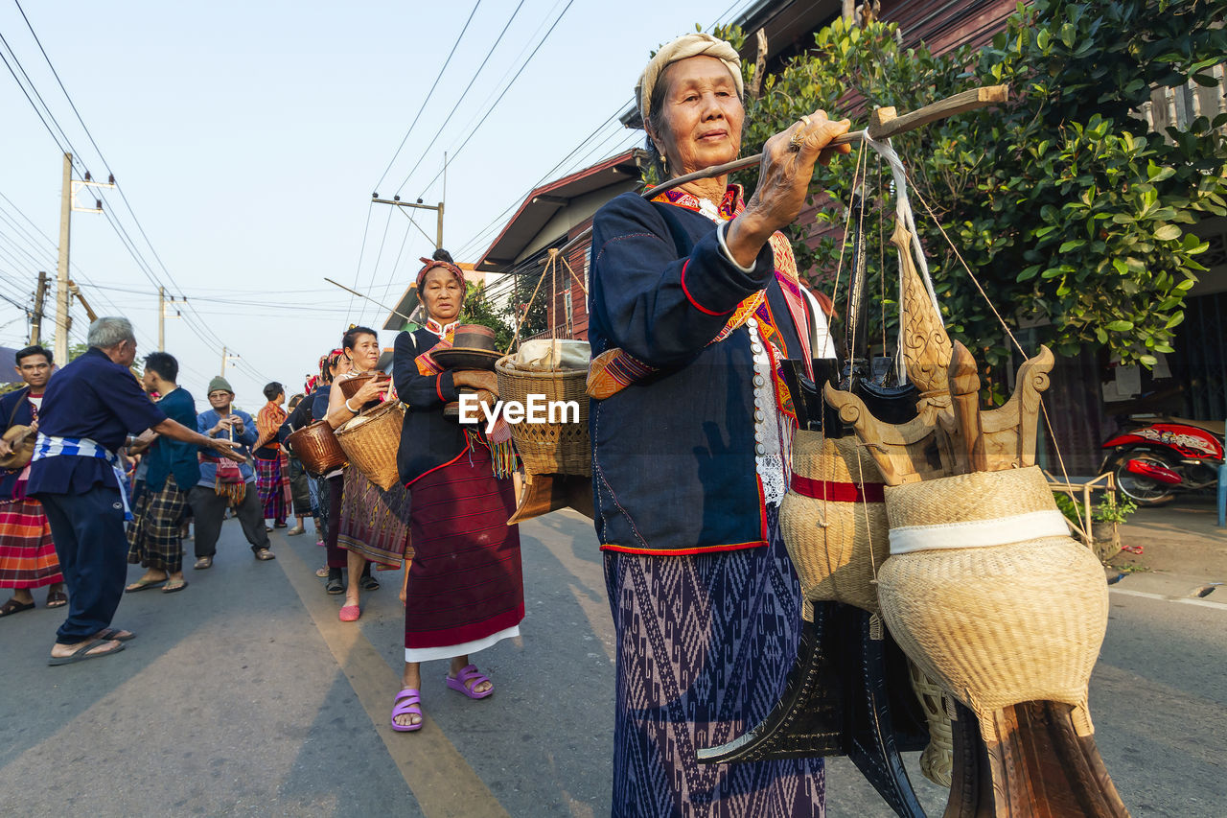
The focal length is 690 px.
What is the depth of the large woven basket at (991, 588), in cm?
79.0
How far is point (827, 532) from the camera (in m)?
1.02
